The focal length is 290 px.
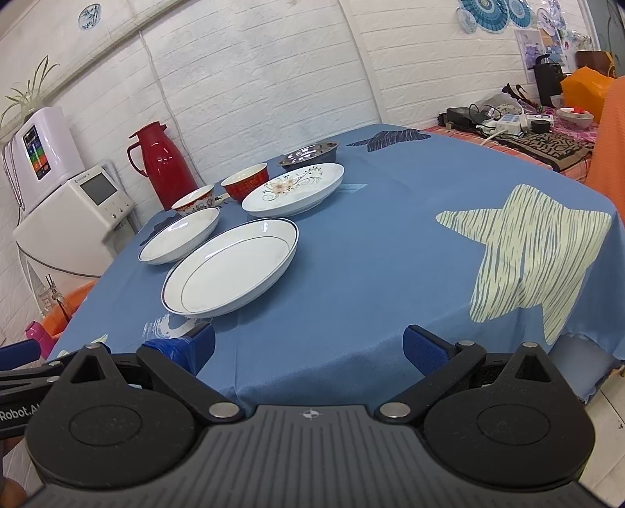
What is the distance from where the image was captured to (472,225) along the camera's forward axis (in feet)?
0.90

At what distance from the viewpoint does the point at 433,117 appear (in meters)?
0.98

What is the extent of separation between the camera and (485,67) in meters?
0.89

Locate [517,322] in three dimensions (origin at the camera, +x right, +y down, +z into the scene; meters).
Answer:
(0.174, 0.058, 0.198)

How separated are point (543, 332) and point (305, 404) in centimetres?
22.9

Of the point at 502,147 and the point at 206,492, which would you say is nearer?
the point at 206,492

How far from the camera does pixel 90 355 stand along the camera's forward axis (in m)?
0.07

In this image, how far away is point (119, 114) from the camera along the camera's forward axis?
78.7 cm

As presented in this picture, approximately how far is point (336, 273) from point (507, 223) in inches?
7.50

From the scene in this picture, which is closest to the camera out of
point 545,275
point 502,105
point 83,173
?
point 545,275

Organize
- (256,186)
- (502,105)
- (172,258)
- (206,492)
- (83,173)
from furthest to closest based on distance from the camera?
(502,105)
(83,173)
(256,186)
(172,258)
(206,492)

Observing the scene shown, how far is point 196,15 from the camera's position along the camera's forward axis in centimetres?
68.1

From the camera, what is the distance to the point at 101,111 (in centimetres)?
76.1

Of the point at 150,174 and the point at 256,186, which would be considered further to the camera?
the point at 150,174

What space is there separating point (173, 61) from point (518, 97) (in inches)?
53.46

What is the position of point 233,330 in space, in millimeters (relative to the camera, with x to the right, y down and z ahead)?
(-74, 72, 264)

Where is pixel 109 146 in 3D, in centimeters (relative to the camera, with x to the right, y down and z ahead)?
(-74.0, -39.4, 82.9)

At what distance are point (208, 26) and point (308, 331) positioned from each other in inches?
39.95

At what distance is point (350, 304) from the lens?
24.3 cm

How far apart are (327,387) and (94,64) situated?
4.009ft

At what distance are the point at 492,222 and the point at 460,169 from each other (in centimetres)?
16.7

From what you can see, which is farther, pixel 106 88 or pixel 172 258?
pixel 106 88

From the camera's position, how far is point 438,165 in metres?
0.43
